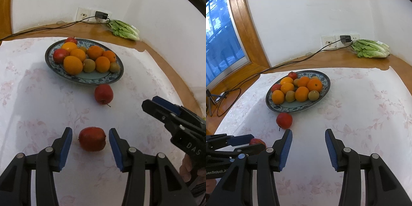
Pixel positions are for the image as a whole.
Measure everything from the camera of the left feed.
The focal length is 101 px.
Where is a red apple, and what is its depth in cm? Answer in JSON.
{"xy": [92, 141], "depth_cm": 10.8}
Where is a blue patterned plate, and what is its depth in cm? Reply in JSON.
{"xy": [87, 78], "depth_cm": 18.4}
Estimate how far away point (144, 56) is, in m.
0.341
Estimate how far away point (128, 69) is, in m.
0.250
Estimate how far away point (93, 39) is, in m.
0.310
